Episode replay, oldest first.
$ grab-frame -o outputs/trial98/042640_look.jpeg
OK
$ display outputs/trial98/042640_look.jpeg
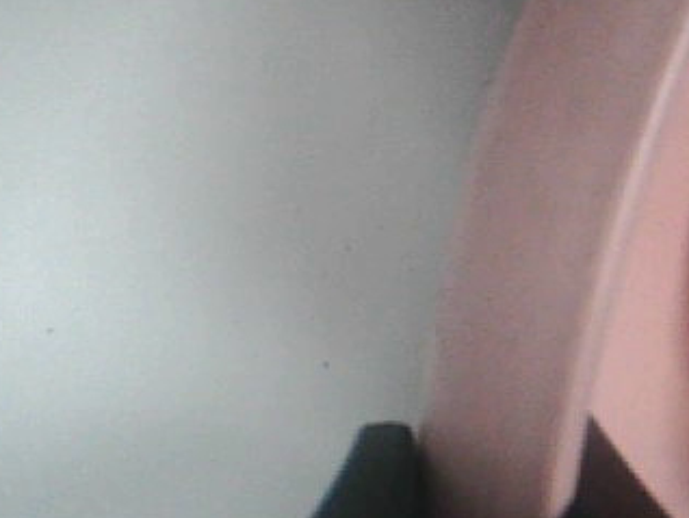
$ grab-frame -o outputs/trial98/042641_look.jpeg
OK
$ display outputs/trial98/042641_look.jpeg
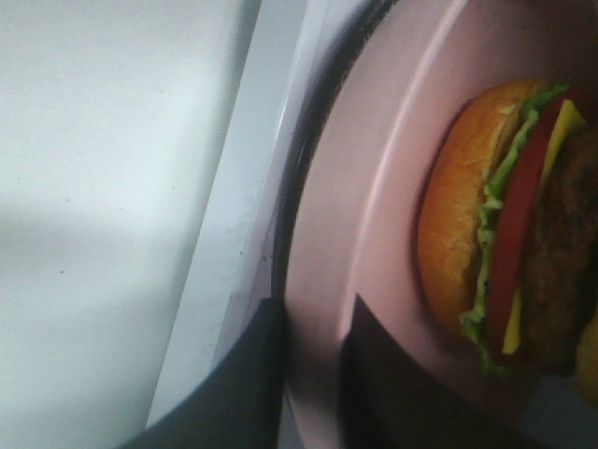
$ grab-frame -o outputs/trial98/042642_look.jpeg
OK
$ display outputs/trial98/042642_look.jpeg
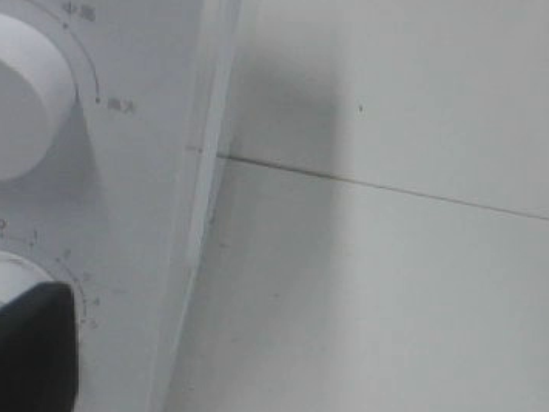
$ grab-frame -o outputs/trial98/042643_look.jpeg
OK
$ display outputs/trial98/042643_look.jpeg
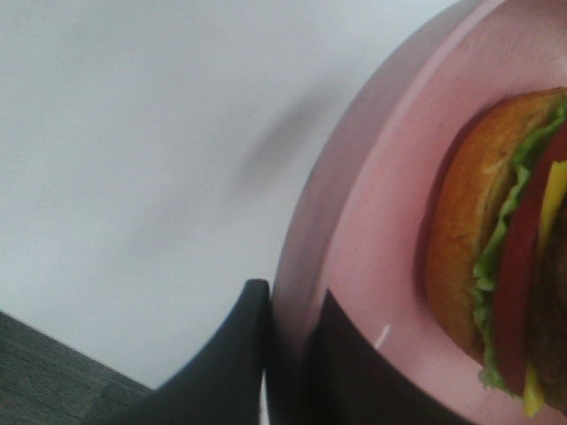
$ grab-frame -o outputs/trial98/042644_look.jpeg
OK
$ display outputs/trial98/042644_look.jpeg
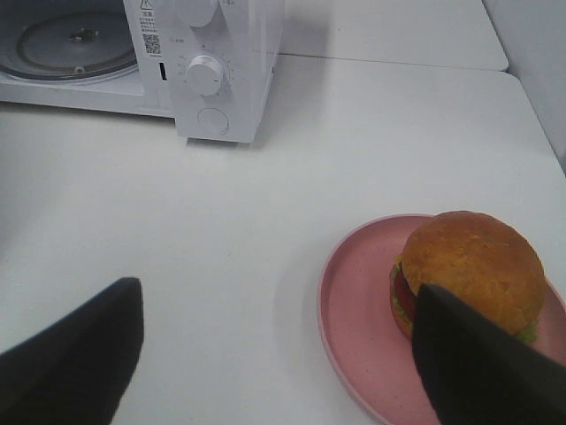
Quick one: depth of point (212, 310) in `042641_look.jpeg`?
around 14.3 cm
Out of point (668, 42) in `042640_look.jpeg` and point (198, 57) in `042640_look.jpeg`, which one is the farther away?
point (198, 57) in `042640_look.jpeg`
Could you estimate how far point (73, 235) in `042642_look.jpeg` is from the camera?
around 22.4 cm
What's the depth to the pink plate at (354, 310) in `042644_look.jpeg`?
around 38.1 cm
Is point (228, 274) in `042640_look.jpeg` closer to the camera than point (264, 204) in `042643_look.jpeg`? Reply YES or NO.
YES
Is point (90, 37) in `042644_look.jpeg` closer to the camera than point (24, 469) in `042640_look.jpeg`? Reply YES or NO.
NO
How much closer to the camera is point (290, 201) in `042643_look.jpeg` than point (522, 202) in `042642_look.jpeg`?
25.2 cm
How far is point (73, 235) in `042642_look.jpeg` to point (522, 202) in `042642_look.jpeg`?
around 37.4 cm
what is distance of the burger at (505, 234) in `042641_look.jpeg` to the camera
around 13.9 cm
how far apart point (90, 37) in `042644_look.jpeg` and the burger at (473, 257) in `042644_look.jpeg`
around 54.9 cm
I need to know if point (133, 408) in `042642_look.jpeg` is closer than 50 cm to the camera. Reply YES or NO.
YES
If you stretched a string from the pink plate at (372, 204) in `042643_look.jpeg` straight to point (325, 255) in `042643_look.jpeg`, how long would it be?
around 5.3 cm
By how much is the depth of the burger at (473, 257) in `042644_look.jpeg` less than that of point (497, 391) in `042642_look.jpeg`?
7.0 cm
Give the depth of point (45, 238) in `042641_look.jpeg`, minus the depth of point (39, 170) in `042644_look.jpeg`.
-36.1 cm
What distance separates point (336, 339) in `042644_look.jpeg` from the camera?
around 36.2 cm
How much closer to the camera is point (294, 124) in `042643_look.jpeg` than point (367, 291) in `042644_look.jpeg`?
13.1 cm
